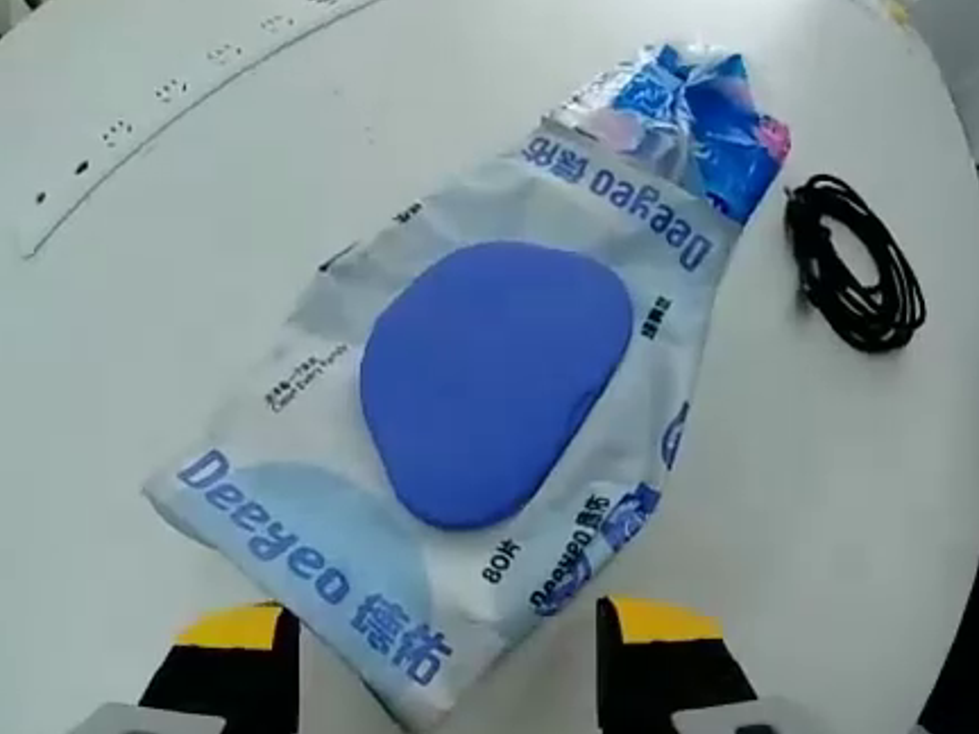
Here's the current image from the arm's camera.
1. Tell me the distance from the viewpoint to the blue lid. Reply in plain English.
Looks like 15.6 cm.
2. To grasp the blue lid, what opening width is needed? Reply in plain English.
7.4 cm, roughly.
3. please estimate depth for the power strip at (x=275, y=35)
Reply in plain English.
I'd estimate 22.9 cm.
